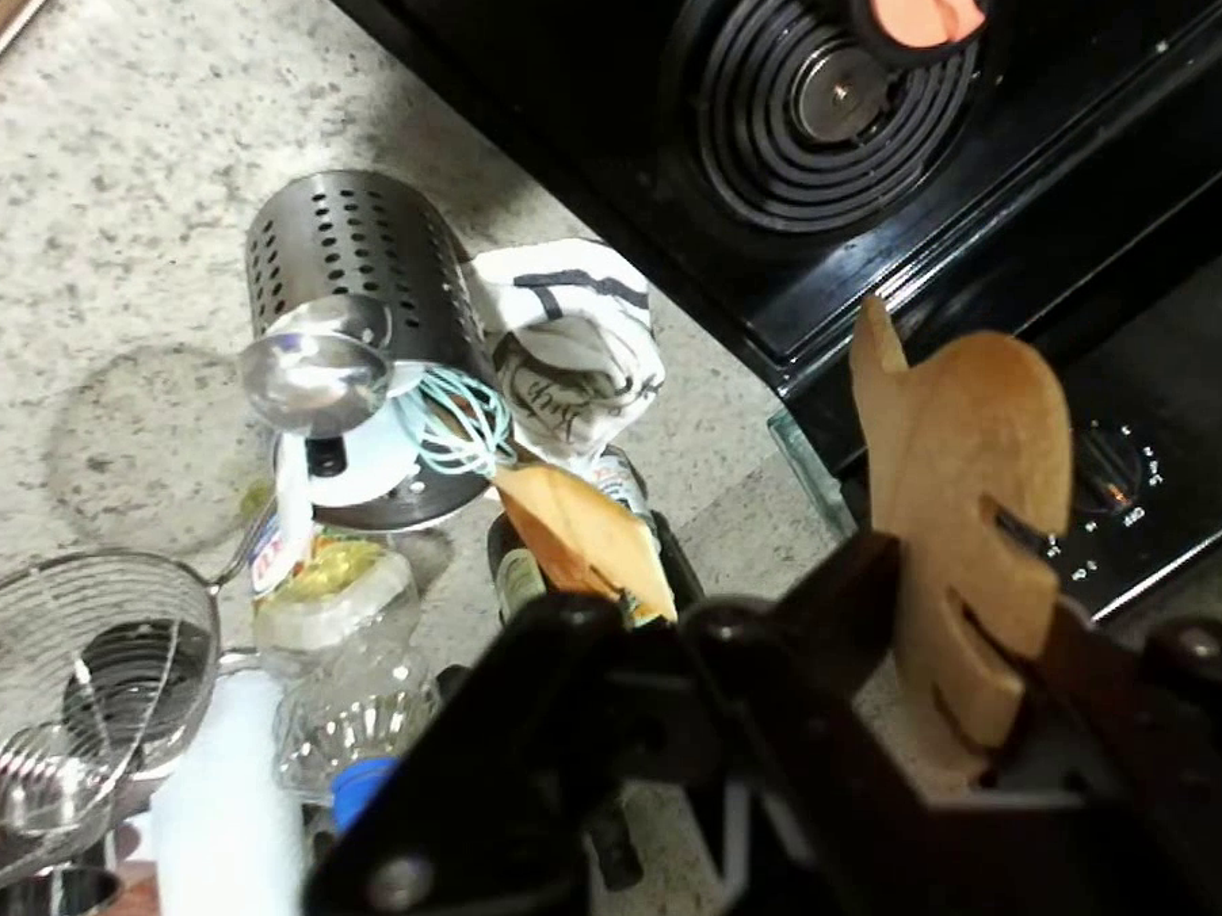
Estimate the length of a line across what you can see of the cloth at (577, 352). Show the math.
True size ≈ 14.2 cm
Edges: (544, 242), (605, 444)
Apparent size = √((605 - 544)² + (444 - 242)²) = 211 px
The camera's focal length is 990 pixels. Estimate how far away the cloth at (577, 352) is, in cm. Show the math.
Distance = focal length × true size / apparent size = 990 × 14.2 / 211 = 66.6 cm
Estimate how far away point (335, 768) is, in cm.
57.0
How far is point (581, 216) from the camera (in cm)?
59.1
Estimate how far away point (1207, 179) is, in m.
0.665
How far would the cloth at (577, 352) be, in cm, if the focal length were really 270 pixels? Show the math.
Distance = focal length × true size / apparent size = 270 × 14.2 / 211 = 18.2 cm
